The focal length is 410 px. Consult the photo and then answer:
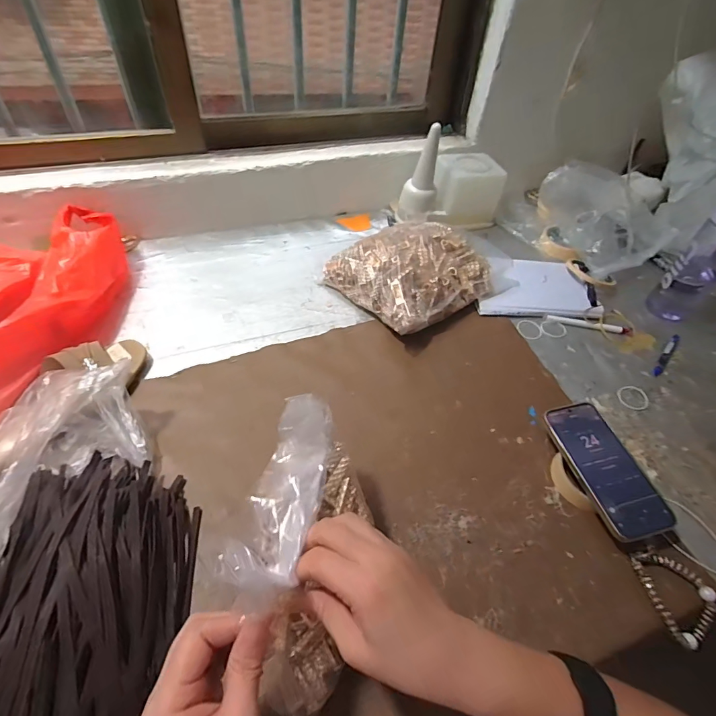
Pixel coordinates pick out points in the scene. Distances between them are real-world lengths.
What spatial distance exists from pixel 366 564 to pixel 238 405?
306 millimetres

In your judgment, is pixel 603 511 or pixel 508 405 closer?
pixel 603 511

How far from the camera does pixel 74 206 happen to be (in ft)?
2.18

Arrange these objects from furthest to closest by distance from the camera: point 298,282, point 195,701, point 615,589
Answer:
point 298,282 > point 615,589 > point 195,701

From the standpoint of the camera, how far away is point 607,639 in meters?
0.39

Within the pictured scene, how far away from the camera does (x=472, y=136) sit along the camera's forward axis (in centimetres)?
85.2

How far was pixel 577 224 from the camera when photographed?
31.00 inches

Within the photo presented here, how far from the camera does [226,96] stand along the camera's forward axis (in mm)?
779

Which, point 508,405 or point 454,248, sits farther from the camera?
point 454,248

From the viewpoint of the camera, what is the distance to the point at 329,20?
0.82m

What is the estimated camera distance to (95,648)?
0.32 meters

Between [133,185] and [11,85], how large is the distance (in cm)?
34.2

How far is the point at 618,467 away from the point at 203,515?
0.47 metres

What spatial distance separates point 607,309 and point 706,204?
1.541 ft

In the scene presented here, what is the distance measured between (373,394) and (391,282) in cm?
17.8

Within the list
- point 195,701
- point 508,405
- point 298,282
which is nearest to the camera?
point 195,701

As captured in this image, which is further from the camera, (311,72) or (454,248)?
(311,72)

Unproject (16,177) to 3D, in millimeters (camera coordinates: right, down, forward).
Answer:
(-535, -283, 630)

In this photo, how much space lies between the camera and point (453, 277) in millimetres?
646

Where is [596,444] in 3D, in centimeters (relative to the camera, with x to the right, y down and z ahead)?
(28.2, 10.2, 48.4)

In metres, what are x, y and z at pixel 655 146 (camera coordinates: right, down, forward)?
(0.709, -0.503, 0.964)

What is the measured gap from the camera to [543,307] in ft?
2.27

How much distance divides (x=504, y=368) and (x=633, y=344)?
0.770 feet
